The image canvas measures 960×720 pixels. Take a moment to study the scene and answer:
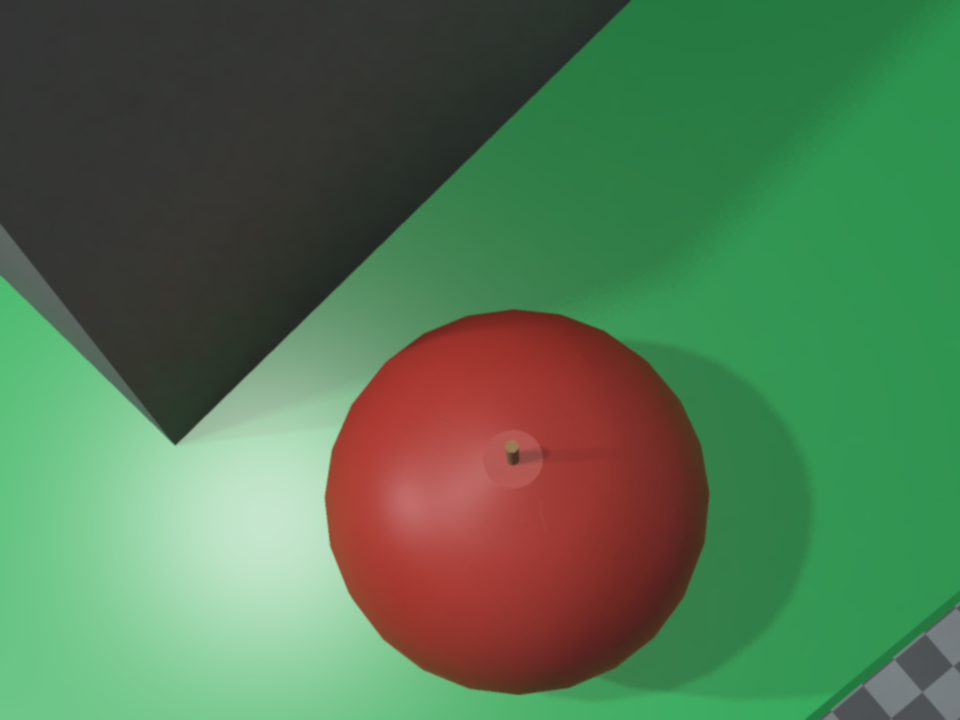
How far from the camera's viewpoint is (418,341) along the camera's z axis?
1.299 feet

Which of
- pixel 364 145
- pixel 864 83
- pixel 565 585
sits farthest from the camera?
pixel 864 83

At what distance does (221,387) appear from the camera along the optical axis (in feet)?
1.457

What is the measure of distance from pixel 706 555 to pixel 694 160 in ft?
0.317

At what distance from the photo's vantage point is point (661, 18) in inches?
18.68

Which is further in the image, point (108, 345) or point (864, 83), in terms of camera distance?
point (864, 83)

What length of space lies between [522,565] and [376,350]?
0.101 meters

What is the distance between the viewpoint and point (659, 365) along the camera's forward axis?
1.473 feet

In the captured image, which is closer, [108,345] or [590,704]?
[108,345]

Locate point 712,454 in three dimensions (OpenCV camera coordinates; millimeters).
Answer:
(54, 22, 442)

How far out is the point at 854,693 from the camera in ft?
4.301

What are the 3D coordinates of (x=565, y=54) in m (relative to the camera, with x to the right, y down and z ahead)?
(0.021, -0.074, 0.466)

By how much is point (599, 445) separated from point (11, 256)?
117 millimetres

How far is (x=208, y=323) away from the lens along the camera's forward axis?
0.409m

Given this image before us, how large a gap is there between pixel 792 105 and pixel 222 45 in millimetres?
187

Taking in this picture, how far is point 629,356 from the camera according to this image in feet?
1.283

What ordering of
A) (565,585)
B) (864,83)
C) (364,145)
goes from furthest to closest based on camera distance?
(864,83) > (364,145) > (565,585)

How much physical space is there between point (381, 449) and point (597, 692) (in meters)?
0.089

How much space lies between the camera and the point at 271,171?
1.237 ft

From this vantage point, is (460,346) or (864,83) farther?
(864,83)

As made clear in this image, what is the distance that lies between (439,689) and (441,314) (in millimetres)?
88

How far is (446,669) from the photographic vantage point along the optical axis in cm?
38.6

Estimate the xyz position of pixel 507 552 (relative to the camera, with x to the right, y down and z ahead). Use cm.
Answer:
(0.5, 3.7, 36.6)
